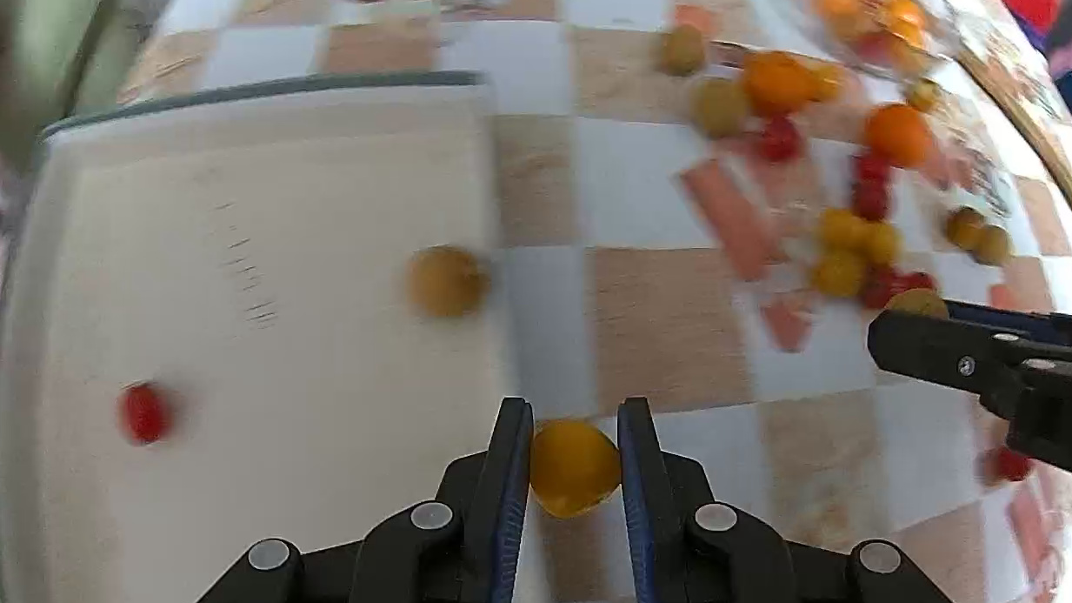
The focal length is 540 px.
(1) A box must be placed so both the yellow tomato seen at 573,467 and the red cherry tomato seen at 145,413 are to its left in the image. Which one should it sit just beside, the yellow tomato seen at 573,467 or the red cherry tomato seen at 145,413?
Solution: The yellow tomato.
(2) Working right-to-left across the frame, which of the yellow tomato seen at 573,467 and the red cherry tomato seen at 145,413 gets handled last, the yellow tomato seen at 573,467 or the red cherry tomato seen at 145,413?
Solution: The red cherry tomato.
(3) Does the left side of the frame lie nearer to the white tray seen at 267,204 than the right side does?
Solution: Yes.
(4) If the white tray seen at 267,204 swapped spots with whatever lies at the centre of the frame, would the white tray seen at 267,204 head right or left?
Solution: Right.
